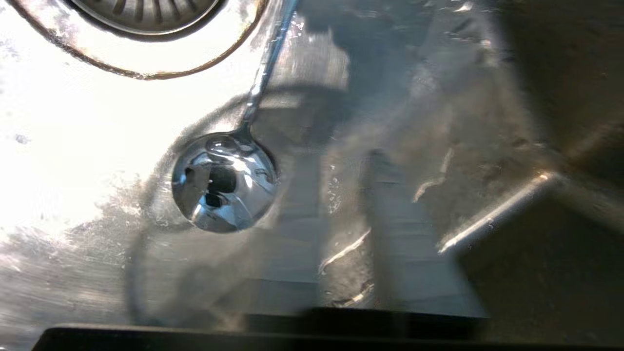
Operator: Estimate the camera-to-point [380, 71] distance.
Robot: 16.4 centimetres
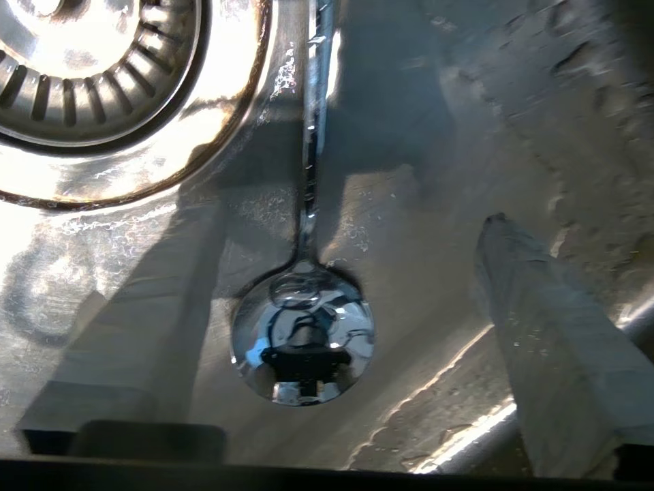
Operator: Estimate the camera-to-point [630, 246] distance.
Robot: 18.1 centimetres
